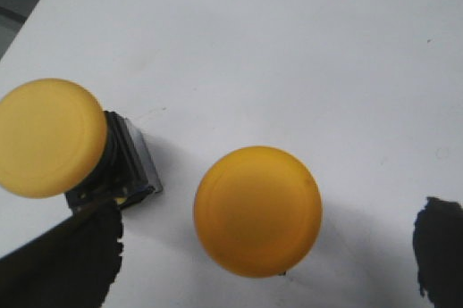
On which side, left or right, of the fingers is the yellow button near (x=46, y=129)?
left

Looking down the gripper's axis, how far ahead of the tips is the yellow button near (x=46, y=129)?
1.2 in

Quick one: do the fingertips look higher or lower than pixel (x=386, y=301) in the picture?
higher

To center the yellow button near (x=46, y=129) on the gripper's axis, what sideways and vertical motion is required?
2.6 in left, 1.0 in up

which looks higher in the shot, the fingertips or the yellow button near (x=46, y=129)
the yellow button near (x=46, y=129)

